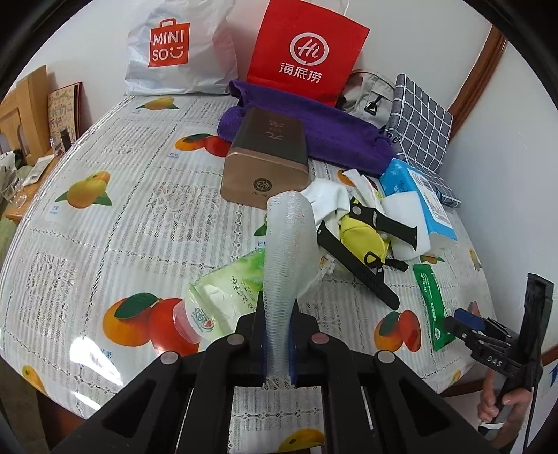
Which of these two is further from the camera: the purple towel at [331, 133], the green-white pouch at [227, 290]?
the purple towel

